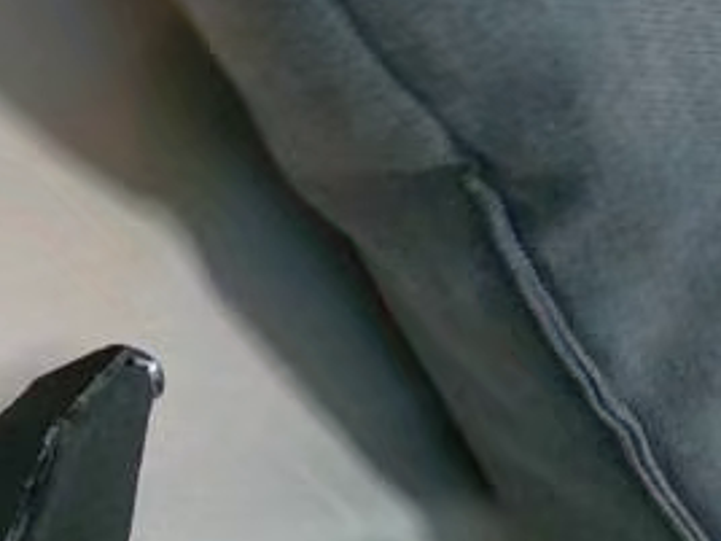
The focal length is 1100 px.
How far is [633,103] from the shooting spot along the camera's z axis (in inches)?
5.85

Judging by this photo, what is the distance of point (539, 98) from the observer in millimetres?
142

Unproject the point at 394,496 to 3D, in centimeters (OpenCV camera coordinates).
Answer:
(0.7, 4.8, 23.2)

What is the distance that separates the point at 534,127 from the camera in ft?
0.47

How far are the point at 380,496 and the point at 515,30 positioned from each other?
0.401ft

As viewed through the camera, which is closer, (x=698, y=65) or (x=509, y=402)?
(x=698, y=65)

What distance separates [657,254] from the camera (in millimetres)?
166

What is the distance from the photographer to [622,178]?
0.507 feet

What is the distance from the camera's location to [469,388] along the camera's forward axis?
0.21 metres

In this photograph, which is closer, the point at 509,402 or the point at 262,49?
the point at 262,49

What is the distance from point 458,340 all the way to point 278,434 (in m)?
0.04

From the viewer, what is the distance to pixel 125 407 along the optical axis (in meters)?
0.10

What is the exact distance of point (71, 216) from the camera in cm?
18.2

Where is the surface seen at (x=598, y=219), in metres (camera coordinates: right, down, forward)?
(0.034, -0.007, 0.157)

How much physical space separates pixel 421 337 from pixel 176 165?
0.06m

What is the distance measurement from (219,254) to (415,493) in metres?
0.07

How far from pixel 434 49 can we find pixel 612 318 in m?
0.06

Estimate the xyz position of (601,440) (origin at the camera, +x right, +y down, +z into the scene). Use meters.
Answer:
(0.041, 0.029, 0.186)

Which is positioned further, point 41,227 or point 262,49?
point 41,227

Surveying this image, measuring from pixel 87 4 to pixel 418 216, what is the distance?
6.9 cm

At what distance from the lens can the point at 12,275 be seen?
0.567 ft
